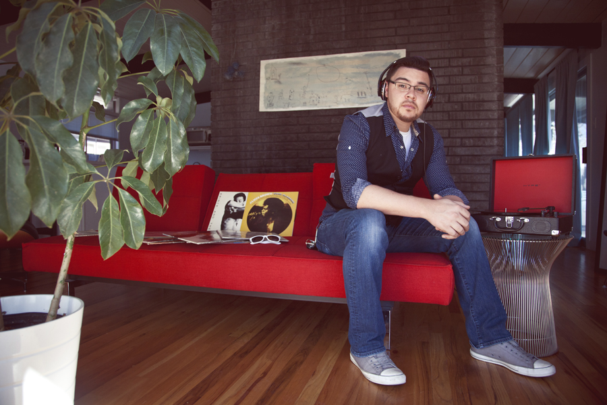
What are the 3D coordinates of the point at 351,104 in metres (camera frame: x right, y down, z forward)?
(0.46, -0.94, 3.39)

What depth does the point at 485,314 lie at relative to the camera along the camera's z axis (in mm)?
1329

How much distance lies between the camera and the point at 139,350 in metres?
1.48

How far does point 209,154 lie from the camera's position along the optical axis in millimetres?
8875

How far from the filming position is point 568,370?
131 cm

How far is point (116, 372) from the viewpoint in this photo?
130 cm

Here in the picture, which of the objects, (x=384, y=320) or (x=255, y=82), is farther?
(x=255, y=82)

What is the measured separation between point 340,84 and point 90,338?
2.85 metres

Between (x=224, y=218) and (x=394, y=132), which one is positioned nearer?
(x=394, y=132)

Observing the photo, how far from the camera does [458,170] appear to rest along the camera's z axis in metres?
3.25

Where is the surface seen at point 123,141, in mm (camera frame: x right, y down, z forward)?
(-4454, -1513, 8719)

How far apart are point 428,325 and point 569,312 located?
886 mm

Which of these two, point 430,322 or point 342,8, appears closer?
point 430,322

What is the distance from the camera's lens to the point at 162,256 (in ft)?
5.48

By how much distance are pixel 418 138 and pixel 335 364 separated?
106cm

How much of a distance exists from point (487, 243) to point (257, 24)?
323 centimetres

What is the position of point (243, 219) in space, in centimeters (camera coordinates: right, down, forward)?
(-39, 11, 232)

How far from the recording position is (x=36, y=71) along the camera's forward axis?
63cm

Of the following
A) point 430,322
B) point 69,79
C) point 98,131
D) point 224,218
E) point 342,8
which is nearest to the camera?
point 69,79

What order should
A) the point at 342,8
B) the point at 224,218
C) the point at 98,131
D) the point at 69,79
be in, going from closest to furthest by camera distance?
the point at 69,79, the point at 224,218, the point at 342,8, the point at 98,131

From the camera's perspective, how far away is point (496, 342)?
1.33m

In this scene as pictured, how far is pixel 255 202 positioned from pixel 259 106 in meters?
1.63

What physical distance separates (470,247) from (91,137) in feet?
29.6
